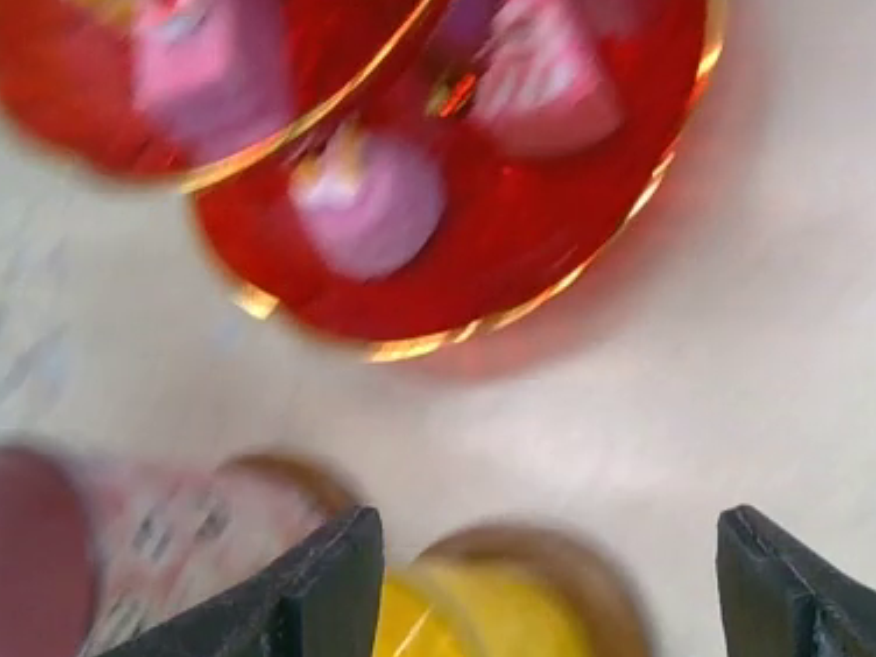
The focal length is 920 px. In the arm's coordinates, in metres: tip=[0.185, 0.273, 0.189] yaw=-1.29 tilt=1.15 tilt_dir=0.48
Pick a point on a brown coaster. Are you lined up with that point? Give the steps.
Brown coaster: at (604, 604)
Spot straight below the gripper: (766, 578)
Error right in the picture: about -0.053 m
Error up in the picture: about -0.008 m
Picture right, in the arm's axes = (cos(yaw), sin(yaw)) = (cos(-1.29), sin(-1.29)) = (0.277, -0.961)
Picture up, in the arm's axes = (-sin(yaw), cos(yaw)) = (0.961, 0.277)
Move = error right * picture right + error up * picture up = -0.053 * (0.277, -0.961) + (-0.008) * (0.961, 0.277) = (-0.022, 0.049) m
New position = tip + move = (0.185, 0.273) + (-0.022, 0.049) = (0.163, 0.322) m
Distance to move = sqrt((-0.022)^2 + 0.049^2) = 0.054 m
Lined up (within 0.02 m)? 0.054 >= 0.02, so no
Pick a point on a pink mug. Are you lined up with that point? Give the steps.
Pink mug: at (52, 550)
Spot straight below the gripper: (766, 578)
Error right in the picture: about -0.188 m
Error up in the picture: about 0.007 m
Picture right, in the arm's axes = (cos(yaw), sin(yaw)) = (cos(-1.29), sin(-1.29)) = (0.277, -0.961)
Picture up, in the arm's axes = (-sin(yaw), cos(yaw)) = (0.961, 0.277)
Move = error right * picture right + error up * picture up = -0.188 * (0.277, -0.961) + 0.007 * (0.961, 0.277) = (-0.045, 0.183) m
New position = tip + move = (0.185, 0.273) + (-0.045, 0.183) = (0.140, 0.456) m
Distance to move = sqrt((-0.045)^2 + 0.183^2) = 0.188 m
Lined up (within 0.02 m)? 0.188 >= 0.02, so no
